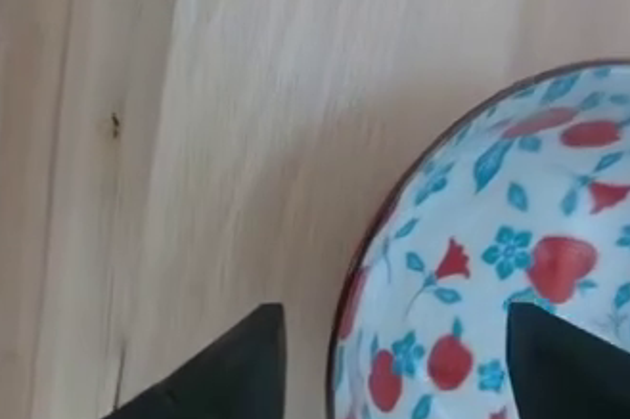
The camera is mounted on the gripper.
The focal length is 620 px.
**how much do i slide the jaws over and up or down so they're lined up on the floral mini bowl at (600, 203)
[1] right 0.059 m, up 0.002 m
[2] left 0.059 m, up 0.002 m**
1

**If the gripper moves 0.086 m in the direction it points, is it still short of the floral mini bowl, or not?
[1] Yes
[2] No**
2

